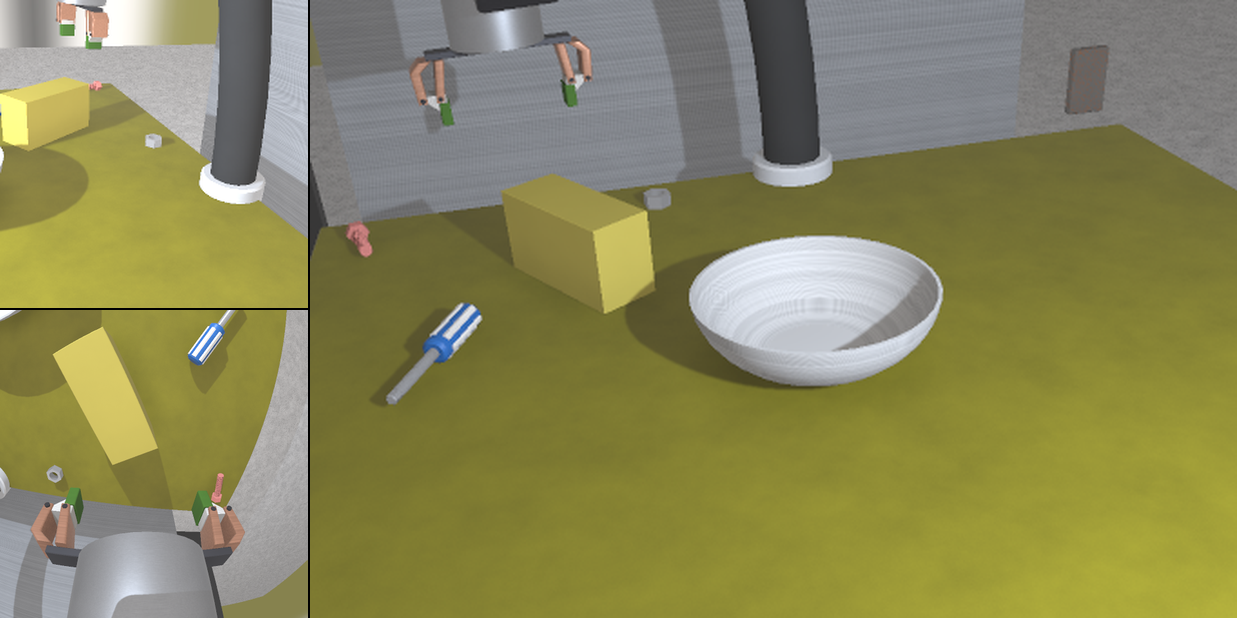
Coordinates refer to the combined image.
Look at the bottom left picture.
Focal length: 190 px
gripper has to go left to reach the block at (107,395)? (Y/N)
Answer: Y
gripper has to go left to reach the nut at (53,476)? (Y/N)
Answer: Y
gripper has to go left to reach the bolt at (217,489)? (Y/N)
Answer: N
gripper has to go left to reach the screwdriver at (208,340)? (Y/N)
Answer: N
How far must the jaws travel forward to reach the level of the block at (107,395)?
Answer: 2.7 in
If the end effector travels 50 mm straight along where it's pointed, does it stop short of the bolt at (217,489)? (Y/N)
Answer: Y
